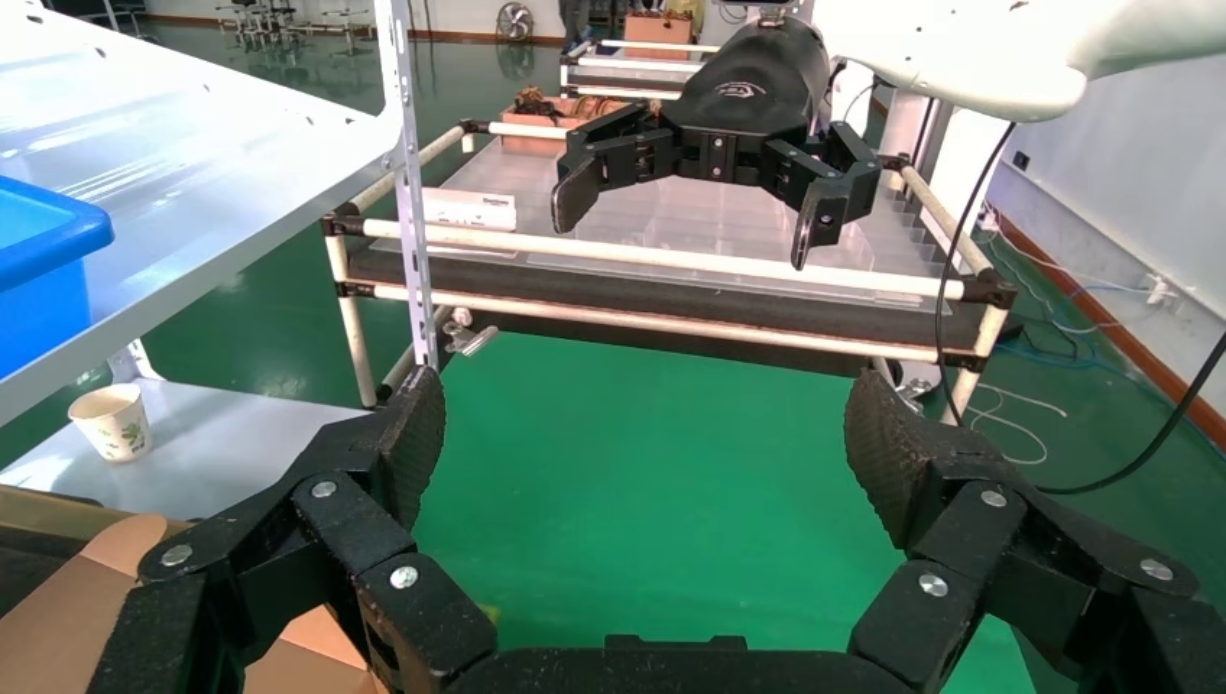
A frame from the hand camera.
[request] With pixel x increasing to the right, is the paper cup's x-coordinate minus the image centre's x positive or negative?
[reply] negative
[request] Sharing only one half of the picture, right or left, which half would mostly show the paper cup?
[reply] left
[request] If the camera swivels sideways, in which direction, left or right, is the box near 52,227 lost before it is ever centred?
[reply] right
